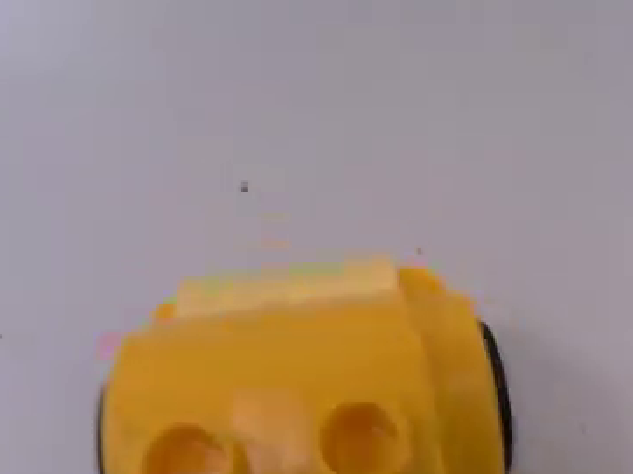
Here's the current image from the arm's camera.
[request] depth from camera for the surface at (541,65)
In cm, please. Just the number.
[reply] 16.4
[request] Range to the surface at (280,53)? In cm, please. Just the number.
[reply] 17.3
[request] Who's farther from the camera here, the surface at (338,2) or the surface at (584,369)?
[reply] surface at (338,2)
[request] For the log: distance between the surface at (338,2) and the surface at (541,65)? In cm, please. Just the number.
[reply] 5.4
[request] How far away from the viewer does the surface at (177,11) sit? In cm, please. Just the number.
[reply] 18.3
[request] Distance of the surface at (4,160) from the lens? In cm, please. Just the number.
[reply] 16.3
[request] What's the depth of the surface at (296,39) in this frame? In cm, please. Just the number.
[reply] 17.5
